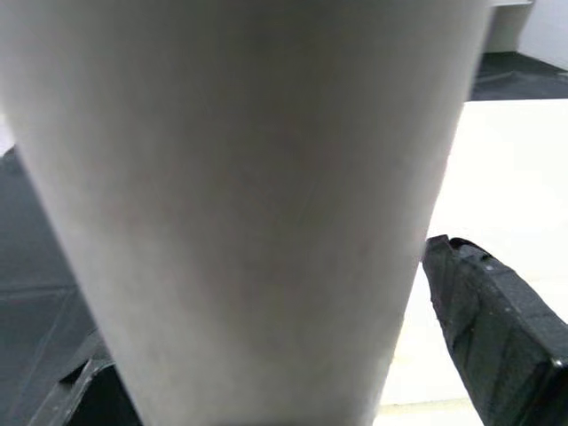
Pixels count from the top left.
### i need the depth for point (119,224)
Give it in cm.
5.1

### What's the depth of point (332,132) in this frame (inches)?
1.7

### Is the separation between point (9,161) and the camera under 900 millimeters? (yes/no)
yes

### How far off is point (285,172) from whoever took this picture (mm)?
44

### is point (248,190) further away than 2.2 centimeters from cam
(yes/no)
yes

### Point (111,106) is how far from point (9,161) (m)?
0.391

